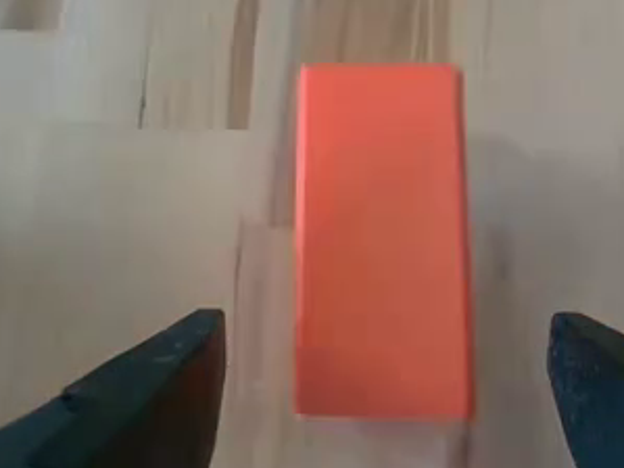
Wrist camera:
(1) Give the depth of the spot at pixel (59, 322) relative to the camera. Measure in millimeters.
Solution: approximately 142mm
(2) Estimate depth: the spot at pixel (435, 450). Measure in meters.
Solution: approximately 0.130m
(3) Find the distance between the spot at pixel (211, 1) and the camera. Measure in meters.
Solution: approximately 0.156m
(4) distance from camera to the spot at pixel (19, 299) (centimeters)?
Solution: approximately 14.4cm
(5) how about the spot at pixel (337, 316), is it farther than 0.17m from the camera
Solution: no
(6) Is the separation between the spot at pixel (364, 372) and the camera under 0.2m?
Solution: yes
